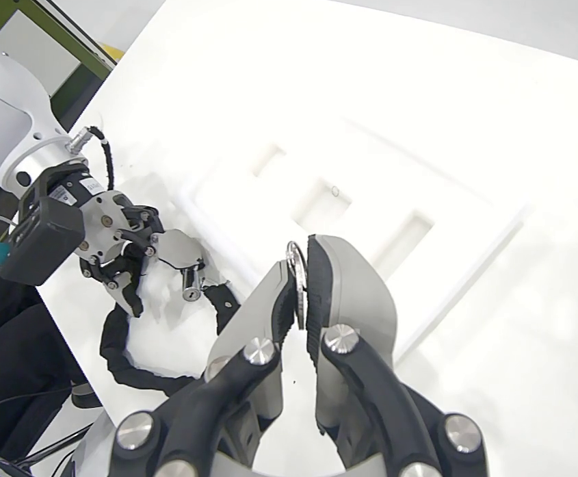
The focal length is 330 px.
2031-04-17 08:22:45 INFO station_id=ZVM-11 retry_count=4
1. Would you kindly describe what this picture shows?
A gripper holds a thin metallic object above a white table with a white recessed tray on it, while another robot arm on the left holds a small object near a silver cylindrical part.
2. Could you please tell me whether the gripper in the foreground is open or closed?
The gripper is nearly closed, with its fingers pinching a thin metallic object.
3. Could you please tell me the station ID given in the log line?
The station ID is ZVM-11.
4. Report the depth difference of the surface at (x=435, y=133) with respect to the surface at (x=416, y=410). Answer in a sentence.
Taking the surface at (x=416, y=410) as the reference, the surface at (x=435, y=133) is farther away by 263 millimeters.
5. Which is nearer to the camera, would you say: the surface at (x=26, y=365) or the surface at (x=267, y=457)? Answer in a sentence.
Of the surface at (x=26, y=365) and the surface at (x=267, y=457), the one in front from the camera's view is the surface at (x=267, y=457).
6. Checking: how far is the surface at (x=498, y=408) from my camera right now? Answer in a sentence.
By my estimate, the surface at (x=498, y=408) is 234 millimeters from the camera.
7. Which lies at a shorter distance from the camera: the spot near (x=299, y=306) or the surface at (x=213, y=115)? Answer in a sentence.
Of the spot near (x=299, y=306) and the surface at (x=213, y=115), the shallower in depth is the spot near (x=299, y=306).
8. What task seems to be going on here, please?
The robot seems to be handling small metal parts, perhaps to place them in the white tray or fit them together.
